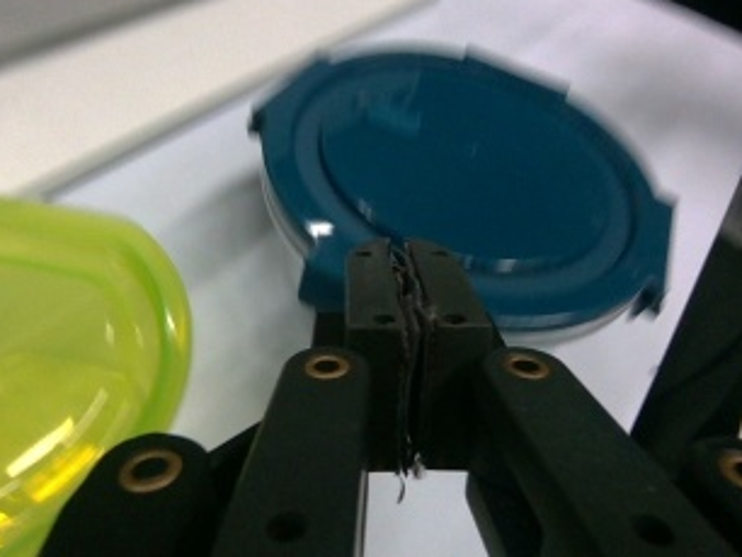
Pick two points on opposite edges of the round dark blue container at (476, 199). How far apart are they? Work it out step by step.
Actual size ≈ 14.6 cm
Opposite edges: (264, 165), (673, 215)
Size in pixels = √((673 − 264)² + (215 − 165)²) = 412 px
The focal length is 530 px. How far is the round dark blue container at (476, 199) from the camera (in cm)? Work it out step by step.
Depth = focal length × actual size ÷ size in pixels = 530 × 14.6 ÷ 412 = 18.8 cm
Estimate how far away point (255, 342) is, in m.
0.21
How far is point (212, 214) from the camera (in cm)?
24.7
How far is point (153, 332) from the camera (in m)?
0.14
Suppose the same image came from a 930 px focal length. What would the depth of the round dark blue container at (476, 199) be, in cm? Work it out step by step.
Depth = focal length × actual size ÷ size in pixels = 930 × 14.6 ÷ 412 = 33.0 cm
